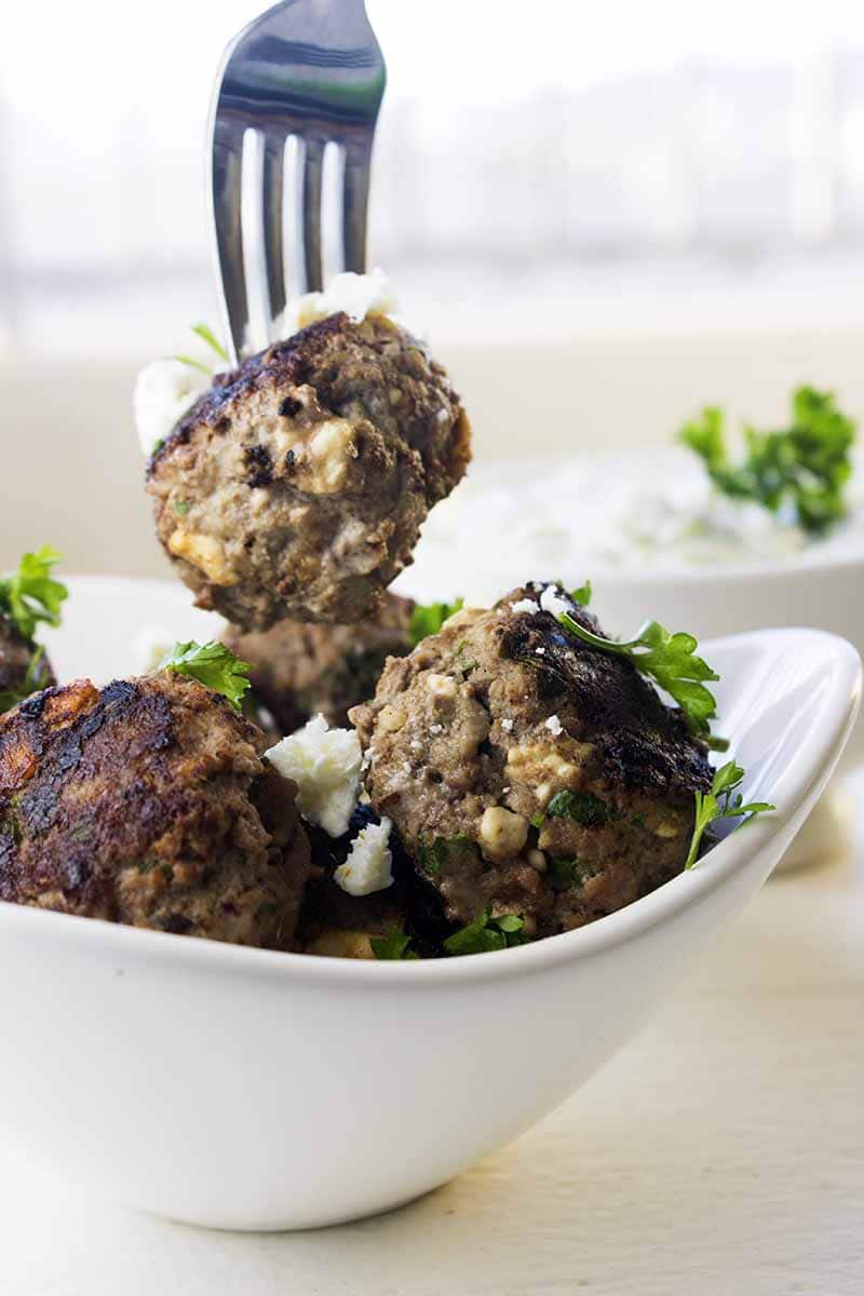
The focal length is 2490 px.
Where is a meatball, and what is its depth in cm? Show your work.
Pixel: (530, 769)
Edge pixels: (390, 662), (673, 875)
Size in pixels = √((673 - 390)² + (875 - 662)²) = 354 px
True size ≈ 4.3 cm
Depth = focal length · true size / size in pixels = 2490 · 4.3 / 354 = 30.2 cm
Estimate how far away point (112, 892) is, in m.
0.281
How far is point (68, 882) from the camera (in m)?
0.282
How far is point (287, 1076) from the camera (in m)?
0.275
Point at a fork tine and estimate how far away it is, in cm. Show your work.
Pixel: (228, 229)
Edge pixels: (223, 118), (233, 364)
Size in pixels = √((233 - 223)² + (364 - 118)²) = 246 px
True size ≈ 3.5 cm
Depth = focal length · true size / size in pixels = 2490 · 3.5 / 246 = 35.4 cm
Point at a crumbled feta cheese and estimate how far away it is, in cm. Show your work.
Pixel: (338, 300)
Edge pixels: (273, 323), (390, 286)
Size in pixels = √((390 - 273)² + (323 - 286)²) = 123 px
True size ≈ 1.6 cm
Depth = focal length · true size / size in pixels = 2490 · 1.6 / 123 = 32.4 cm
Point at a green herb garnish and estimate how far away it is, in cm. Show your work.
Pixel: (663, 666)
Edge pixels: (563, 611), (715, 702)
Size in pixels = √((715 - 563)² + (702 - 611)²) = 177 px
True size ≈ 2.3 cm
Depth = focal length · true size / size in pixels = 2490 · 2.3 / 177 = 32.4 cm
